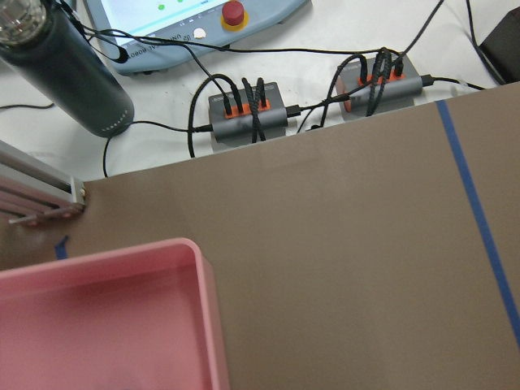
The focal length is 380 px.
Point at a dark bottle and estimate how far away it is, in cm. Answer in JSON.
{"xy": [42, 45], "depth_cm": 33.4}
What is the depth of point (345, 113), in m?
0.498
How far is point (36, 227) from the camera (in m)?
0.372
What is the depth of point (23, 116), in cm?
52.5
